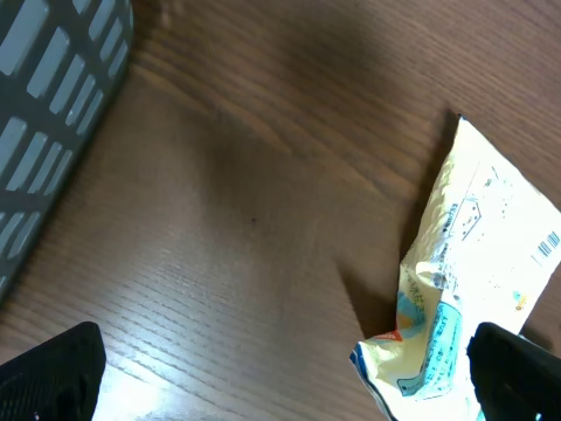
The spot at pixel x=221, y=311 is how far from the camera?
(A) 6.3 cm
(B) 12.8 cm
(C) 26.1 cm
C
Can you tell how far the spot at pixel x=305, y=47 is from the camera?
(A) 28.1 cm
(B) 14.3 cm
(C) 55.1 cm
A
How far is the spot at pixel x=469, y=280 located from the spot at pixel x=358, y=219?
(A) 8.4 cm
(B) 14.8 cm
A
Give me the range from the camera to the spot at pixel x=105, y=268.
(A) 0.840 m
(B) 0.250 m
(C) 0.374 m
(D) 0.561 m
B
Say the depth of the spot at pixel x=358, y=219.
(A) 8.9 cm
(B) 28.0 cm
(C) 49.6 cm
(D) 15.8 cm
B
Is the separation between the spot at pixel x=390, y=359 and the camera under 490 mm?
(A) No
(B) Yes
B
